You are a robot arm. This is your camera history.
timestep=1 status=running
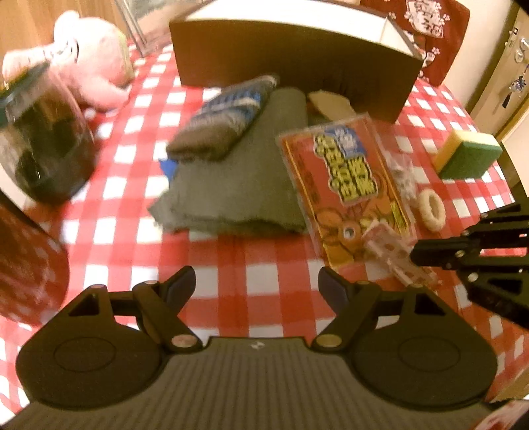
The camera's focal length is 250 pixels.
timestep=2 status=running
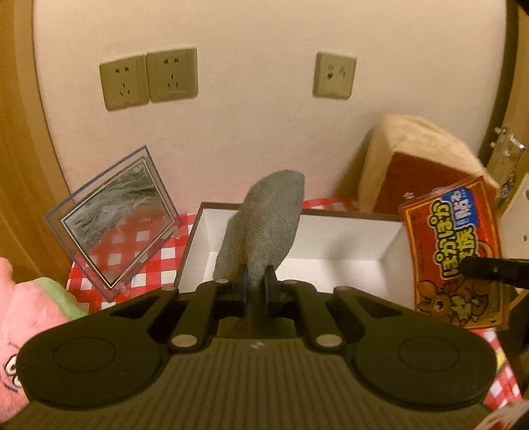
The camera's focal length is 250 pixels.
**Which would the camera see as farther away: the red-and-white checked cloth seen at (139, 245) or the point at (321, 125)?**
The point at (321, 125).

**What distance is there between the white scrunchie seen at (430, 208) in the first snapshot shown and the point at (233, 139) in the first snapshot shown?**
225 millimeters.

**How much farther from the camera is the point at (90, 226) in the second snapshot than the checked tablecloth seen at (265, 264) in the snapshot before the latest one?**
93 millimeters.

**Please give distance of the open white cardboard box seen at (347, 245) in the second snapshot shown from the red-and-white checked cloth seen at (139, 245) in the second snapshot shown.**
368 millimeters.

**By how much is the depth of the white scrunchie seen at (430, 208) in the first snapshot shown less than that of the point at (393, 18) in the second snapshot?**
111 millimeters.

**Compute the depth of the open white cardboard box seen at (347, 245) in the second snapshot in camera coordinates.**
411 millimeters.

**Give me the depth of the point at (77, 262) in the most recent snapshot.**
291 millimeters.

